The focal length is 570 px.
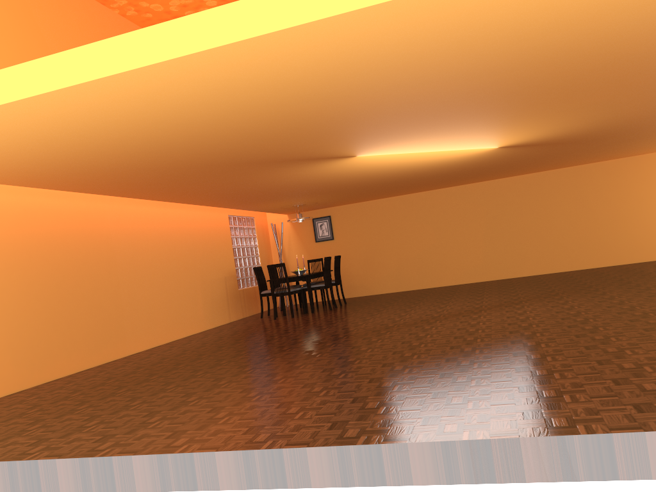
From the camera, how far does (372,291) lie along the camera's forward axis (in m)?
10.4

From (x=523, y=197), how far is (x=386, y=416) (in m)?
7.83

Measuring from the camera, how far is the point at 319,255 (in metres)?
10.7

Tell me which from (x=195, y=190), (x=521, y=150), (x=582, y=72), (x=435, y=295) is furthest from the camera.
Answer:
(x=435, y=295)

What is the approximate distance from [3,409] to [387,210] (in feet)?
23.9

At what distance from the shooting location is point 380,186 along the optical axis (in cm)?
832

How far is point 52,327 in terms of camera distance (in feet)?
17.7

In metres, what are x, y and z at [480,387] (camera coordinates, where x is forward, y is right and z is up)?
(2.88, 0.77, -0.72)

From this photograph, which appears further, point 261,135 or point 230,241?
point 230,241

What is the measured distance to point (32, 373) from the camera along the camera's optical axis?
200 inches

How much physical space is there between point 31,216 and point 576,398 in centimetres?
490

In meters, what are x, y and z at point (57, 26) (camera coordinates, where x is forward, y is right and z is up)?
(6.06, -2.88, 2.34)

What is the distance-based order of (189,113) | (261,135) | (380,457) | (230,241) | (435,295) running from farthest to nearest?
(230,241) > (435,295) > (261,135) > (189,113) > (380,457)

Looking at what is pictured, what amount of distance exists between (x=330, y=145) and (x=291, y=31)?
2468 mm

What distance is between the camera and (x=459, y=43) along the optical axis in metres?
2.80

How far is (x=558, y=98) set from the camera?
4.30 metres

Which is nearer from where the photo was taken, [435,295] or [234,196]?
[234,196]

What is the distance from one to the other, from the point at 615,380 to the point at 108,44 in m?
2.80

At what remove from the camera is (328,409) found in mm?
2886

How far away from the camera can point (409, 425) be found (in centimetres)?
243

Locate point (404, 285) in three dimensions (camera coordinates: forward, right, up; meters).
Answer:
(10.23, 1.38, -0.71)

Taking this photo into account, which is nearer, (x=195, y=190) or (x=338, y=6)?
(x=338, y=6)

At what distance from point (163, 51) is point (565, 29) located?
194 centimetres
